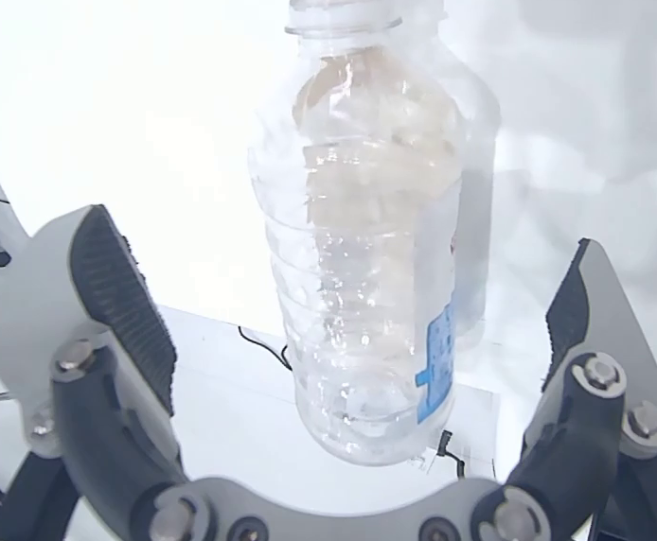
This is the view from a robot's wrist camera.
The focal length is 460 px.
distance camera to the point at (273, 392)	1492mm
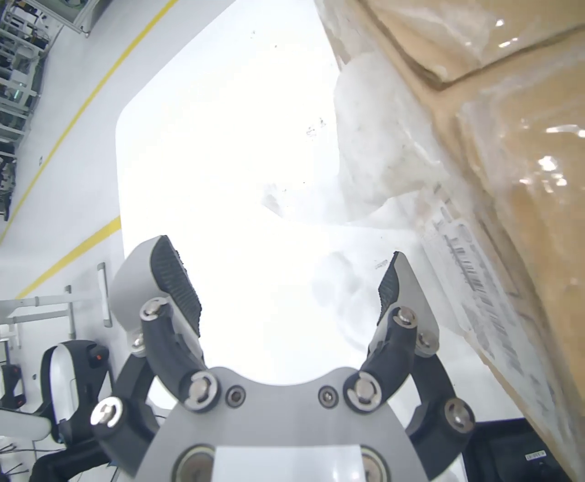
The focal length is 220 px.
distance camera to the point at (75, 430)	1060mm
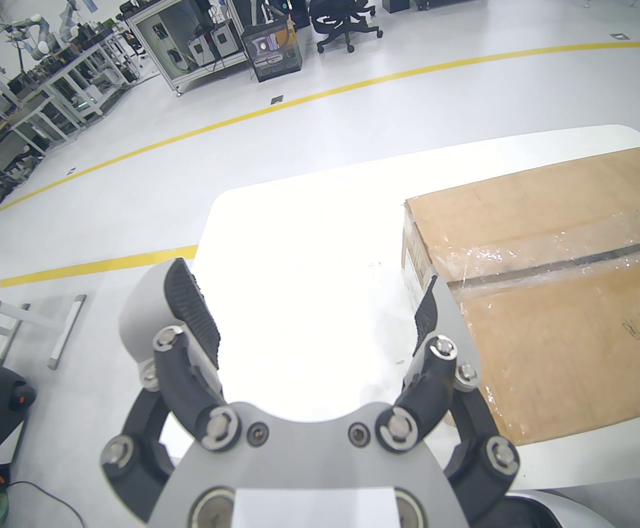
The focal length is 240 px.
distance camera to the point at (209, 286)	507mm
